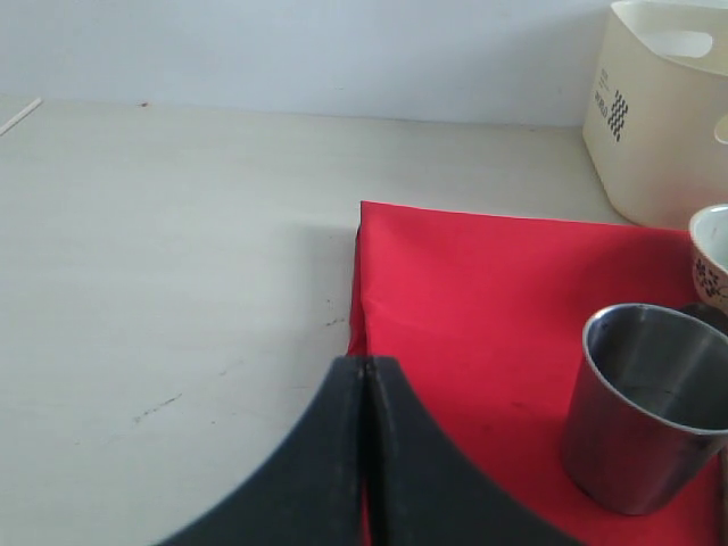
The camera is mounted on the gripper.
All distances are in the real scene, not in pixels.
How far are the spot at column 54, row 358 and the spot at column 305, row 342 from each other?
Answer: The distance is about 0.15 metres.
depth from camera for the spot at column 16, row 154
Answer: Around 0.54 metres.
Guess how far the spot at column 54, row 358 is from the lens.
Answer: 0.34 metres.
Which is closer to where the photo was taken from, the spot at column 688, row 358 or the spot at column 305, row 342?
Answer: It's the spot at column 688, row 358.
